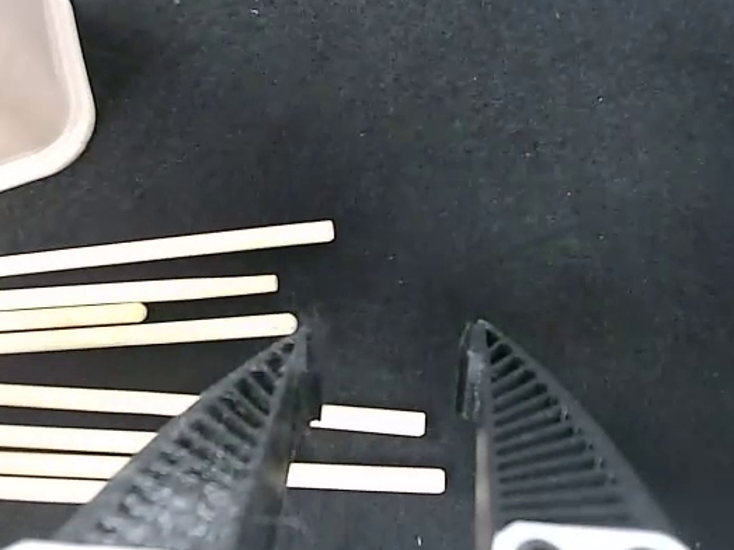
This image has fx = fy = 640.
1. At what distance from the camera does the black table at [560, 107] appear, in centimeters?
17.3 centimeters from the camera.
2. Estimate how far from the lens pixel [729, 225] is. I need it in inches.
6.3 inches.
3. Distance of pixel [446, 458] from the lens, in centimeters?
I'd estimate 15.8 centimeters.
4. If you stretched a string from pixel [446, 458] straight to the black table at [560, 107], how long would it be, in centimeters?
Around 9.8 centimeters, point to point.
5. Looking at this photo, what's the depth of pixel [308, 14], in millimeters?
Its depth is about 192 millimeters.
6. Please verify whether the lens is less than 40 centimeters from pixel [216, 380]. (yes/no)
yes
